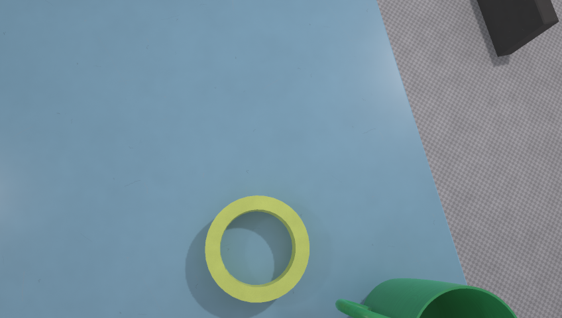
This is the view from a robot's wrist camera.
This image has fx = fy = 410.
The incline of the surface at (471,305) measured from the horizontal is 89°.
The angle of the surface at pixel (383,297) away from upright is 2°.
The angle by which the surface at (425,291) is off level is 90°.
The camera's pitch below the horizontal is 76°.
